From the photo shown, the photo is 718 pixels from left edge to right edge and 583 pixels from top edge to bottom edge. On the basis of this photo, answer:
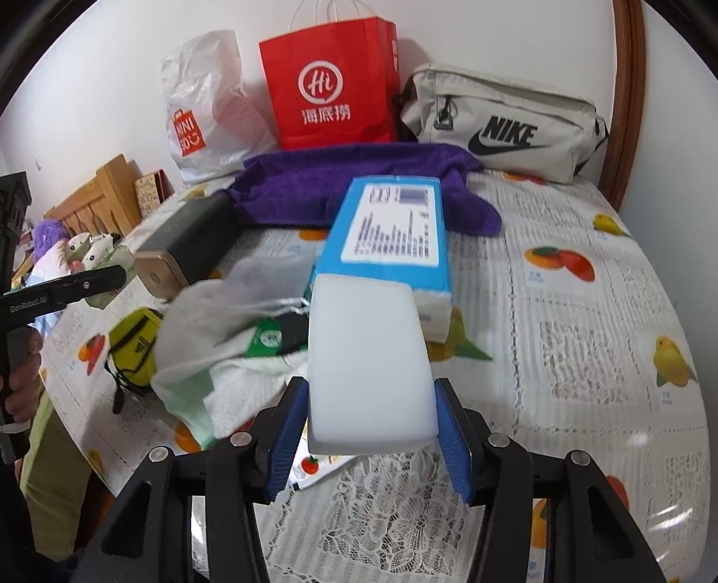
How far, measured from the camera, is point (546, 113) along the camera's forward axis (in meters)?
0.331

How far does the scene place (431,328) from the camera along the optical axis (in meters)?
0.190

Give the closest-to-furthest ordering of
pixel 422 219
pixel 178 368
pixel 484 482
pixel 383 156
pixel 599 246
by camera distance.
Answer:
1. pixel 484 482
2. pixel 178 368
3. pixel 422 219
4. pixel 599 246
5. pixel 383 156

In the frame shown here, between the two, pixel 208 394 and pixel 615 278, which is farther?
pixel 615 278

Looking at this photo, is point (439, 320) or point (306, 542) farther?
point (439, 320)

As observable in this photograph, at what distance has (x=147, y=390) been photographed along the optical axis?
17.9 centimetres

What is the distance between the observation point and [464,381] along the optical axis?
175 millimetres

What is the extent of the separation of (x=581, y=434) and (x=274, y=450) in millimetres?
187

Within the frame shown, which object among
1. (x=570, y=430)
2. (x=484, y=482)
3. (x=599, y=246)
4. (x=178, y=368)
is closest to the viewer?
(x=484, y=482)

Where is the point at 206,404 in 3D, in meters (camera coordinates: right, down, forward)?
(-0.100, 0.071, 0.158)

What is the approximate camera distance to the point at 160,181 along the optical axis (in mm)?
763

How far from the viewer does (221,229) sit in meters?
0.304

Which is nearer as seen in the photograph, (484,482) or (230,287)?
(484,482)

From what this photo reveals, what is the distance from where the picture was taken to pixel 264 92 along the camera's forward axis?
53.6cm

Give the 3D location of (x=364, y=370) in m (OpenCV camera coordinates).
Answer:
(0.002, 0.032, 0.116)

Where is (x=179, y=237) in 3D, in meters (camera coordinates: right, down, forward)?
(-0.181, -0.057, 0.248)

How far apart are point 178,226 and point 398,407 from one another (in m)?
0.290

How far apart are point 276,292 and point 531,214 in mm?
322

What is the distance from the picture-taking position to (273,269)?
285mm

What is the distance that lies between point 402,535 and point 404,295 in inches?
5.29

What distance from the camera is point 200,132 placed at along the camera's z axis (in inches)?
17.32

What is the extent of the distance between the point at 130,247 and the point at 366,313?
0.505m

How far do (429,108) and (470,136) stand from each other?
92mm
